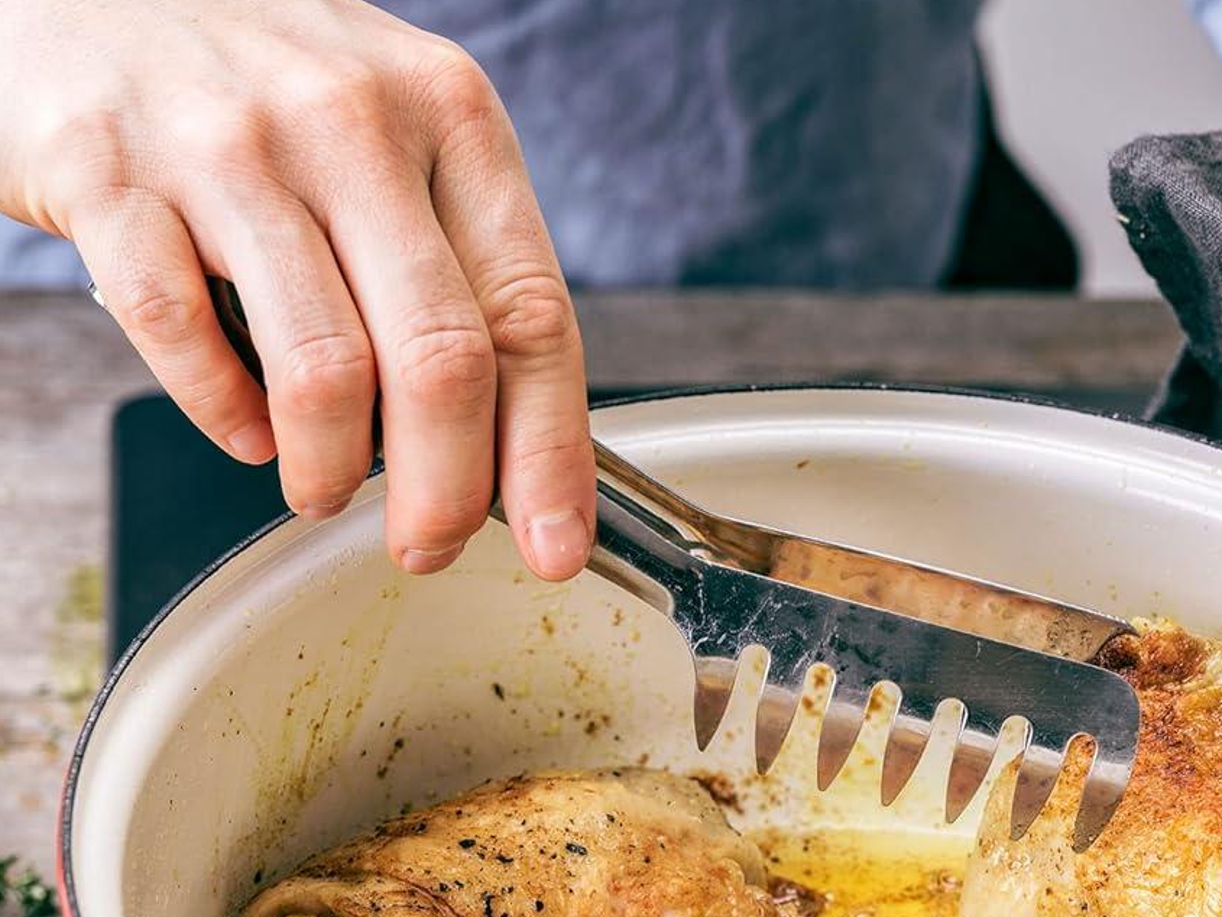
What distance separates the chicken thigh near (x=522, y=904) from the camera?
64.5 cm.

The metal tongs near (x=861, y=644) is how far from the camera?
61.5 cm.

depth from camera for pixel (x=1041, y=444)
68.3 cm.

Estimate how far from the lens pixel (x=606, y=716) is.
72.6 cm.

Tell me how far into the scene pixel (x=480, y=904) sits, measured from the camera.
64.3 cm.

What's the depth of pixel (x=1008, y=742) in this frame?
62.7 cm.

